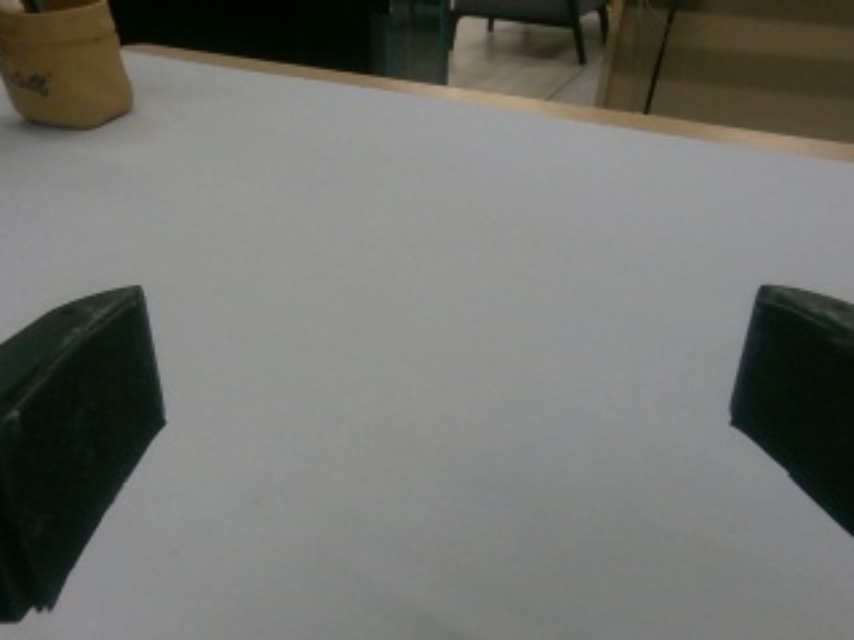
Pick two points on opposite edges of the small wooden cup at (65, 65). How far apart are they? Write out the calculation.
True size ~ 7.9 cm
Opposite edges: (4, 78), (119, 55)
Size in the image = sqrt((119 - 4)**2 + (78 - 55)**2) = 117 px
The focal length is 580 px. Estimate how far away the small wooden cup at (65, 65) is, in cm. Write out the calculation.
Distance = focal length * true size / size in the image = 580 * 7.9 / 117 = 39.2 cm
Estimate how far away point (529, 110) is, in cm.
50.4
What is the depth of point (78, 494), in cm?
7.0
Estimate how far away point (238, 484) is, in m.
0.18
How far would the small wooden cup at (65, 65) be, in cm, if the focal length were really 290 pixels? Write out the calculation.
Distance = focal length * true size / size in the image = 290 * 7.9 / 117 = 19.6 cm
